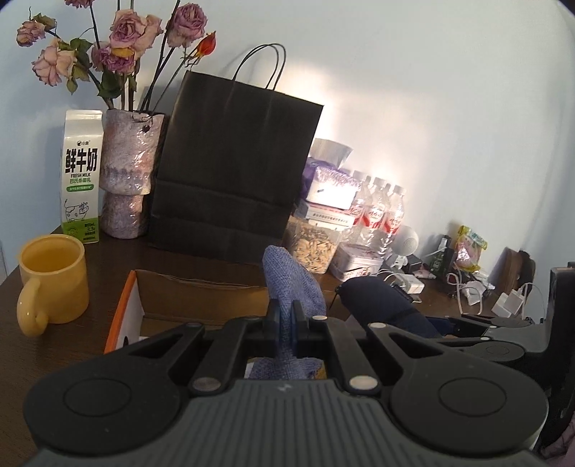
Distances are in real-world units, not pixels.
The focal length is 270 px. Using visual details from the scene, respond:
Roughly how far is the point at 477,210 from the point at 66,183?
1.124 meters

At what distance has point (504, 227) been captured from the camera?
855 mm

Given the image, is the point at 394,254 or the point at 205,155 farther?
the point at 394,254

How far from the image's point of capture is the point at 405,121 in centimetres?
58.4

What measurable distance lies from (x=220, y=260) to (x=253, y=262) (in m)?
0.063

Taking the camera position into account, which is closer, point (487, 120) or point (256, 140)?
point (256, 140)

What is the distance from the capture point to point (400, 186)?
2.032ft

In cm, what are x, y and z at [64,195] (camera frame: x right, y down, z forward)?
(-35.8, -7.2, 32.1)

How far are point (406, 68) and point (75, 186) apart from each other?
29.73 inches

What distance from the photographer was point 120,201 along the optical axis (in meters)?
0.420

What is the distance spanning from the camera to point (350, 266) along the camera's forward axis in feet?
1.809

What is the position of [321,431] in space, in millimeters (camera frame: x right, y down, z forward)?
(7, 38, 43)

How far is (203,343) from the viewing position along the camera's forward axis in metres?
0.086

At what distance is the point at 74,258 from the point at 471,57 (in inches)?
41.57

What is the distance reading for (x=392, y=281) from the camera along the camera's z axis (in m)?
0.605

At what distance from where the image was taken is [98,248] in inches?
15.52

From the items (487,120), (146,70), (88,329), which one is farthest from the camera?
(487,120)

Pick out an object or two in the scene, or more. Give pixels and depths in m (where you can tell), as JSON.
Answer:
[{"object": "open cardboard box", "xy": [172, 287], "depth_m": 0.294}, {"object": "white-and-green milk carton", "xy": [80, 176], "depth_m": 0.332}, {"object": "yellow ceramic mug", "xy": [51, 280]}, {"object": "purple woven pouch", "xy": [293, 283], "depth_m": 0.157}, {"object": "mottled purple vase", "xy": [128, 176], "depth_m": 0.393}]
